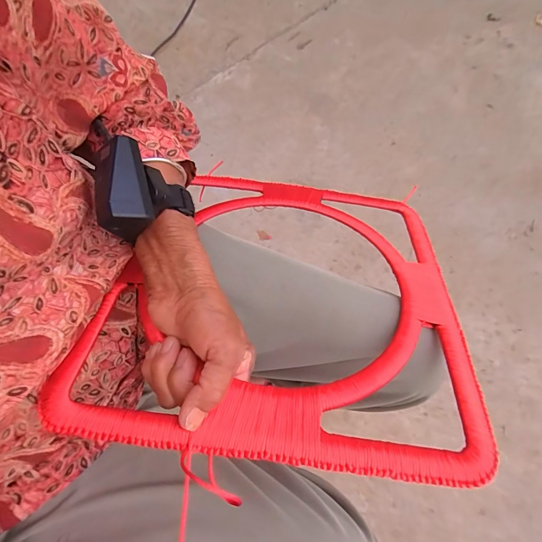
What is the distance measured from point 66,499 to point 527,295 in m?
0.898

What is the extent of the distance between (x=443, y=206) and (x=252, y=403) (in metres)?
0.785

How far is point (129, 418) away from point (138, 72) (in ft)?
0.891

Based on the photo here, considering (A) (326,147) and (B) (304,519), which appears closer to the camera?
(B) (304,519)

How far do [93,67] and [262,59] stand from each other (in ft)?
3.252

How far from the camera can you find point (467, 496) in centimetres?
65.3

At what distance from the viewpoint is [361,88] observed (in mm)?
1024

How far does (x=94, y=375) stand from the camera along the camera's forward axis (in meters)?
0.296

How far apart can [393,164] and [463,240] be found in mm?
263

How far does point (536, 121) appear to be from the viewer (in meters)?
0.931

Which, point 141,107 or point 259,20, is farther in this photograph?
point 259,20

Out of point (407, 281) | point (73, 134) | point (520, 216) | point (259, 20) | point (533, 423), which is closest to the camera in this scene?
point (73, 134)

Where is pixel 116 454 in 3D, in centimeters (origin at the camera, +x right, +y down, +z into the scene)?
(-13.7, 16.2, 31.0)

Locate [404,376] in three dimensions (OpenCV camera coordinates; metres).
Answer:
(0.123, 0.097, 0.316)

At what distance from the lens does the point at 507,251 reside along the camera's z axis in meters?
0.801

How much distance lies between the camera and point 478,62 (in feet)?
3.360

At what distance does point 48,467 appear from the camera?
0.944 feet

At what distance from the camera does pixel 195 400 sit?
0.231 meters

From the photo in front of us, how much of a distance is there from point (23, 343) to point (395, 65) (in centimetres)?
116.2

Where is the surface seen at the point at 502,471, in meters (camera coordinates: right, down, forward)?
(0.446, 0.385, 0.662)

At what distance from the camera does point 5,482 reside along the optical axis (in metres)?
0.275

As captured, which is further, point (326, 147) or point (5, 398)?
point (326, 147)

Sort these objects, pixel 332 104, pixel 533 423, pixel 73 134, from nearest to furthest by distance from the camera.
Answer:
pixel 73 134, pixel 533 423, pixel 332 104
